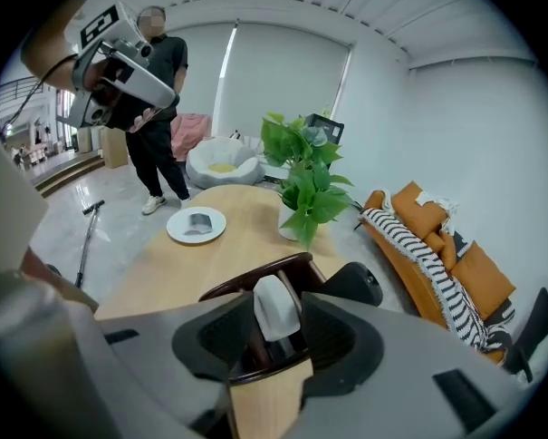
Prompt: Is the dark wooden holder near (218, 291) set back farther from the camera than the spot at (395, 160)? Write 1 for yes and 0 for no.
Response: 0

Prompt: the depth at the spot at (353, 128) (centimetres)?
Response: 166.4 cm

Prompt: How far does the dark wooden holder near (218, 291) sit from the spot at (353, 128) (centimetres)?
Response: 244.7 cm

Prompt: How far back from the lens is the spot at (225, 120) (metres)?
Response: 1.848 m

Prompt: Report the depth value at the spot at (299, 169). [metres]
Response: 0.327 m

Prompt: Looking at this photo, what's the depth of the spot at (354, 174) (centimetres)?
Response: 203.2 cm

